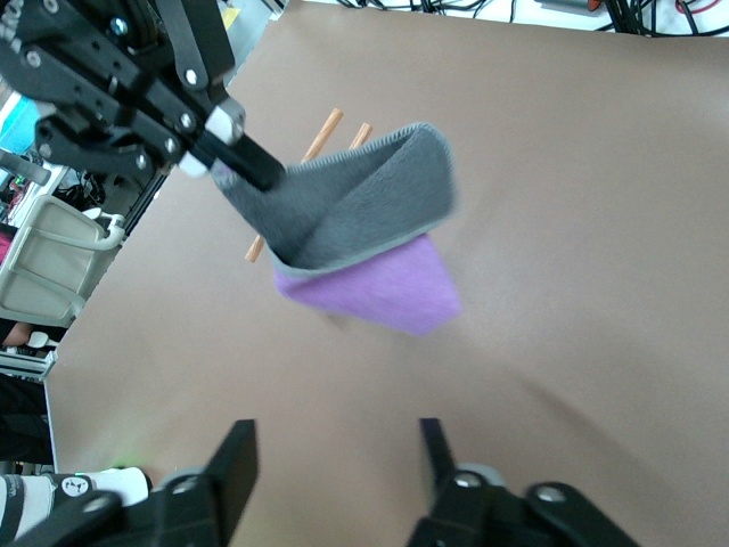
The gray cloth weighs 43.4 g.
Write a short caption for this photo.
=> A black robot arm holds up cloth above a brown tabletop.
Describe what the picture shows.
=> Black robotic grippers work over a brown surface, where gray and purple cloth hangs near light wooden sticks, with cables and a pale chair in the background.
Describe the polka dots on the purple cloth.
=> The purple cloth has no polka dots; it is a plain solid color.
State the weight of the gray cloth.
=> The gray cloth weighs 43.4 g.
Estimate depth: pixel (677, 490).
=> 352 millimetres
